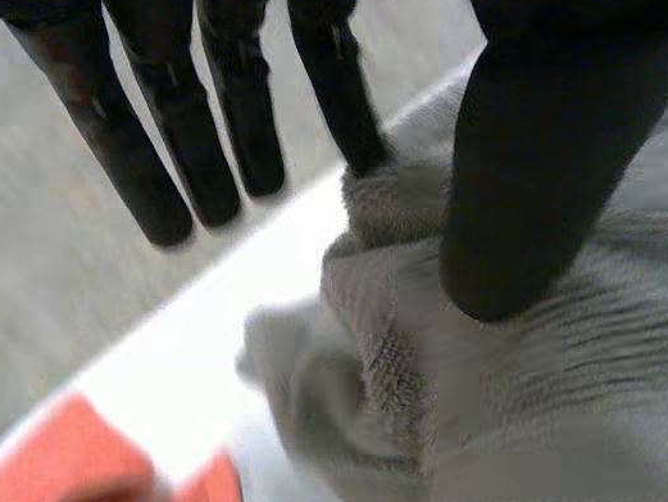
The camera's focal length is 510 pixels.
| camera-nearest of pixel x=314, y=135 and pixel x=73, y=149 | pixel x=73, y=149 |
| line length pixel x=73, y=149 to pixel x=205, y=252 (millimeters) | 172 |
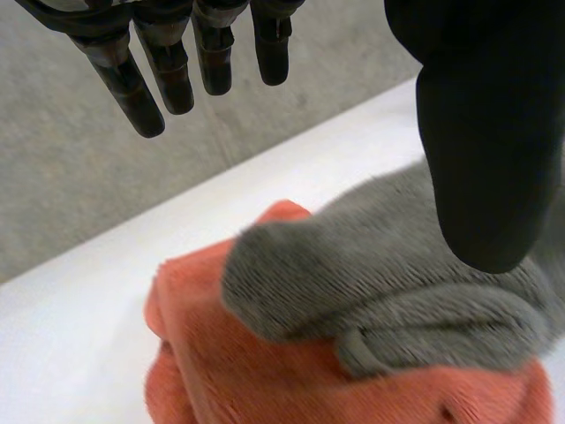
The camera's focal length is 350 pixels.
| camera-nearest of pixel x=158, y=230 and pixel x=340, y=94 | pixel x=158, y=230 |
| line length pixel x=317, y=126 to pixel x=340, y=94 (millimeters) | 101 |
